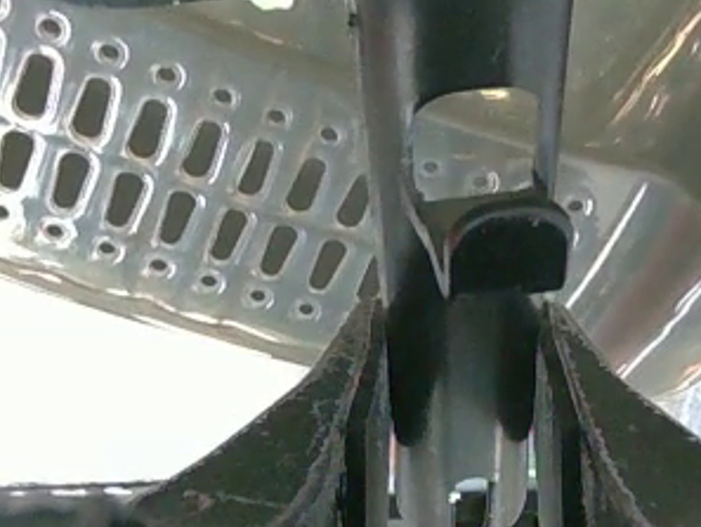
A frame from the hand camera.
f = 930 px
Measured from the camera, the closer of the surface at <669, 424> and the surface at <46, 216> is the surface at <669, 424>.
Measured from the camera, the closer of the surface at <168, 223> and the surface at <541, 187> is the surface at <541, 187>.
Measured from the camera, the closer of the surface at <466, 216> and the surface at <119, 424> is the surface at <466, 216>.
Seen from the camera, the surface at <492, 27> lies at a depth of 9.0 centimeters.
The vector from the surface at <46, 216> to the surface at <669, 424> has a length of 12.7 centimeters.
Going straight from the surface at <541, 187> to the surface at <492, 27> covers 2.2 centimeters.
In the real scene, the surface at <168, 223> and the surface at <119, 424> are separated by 16.6 centimeters, point to point.
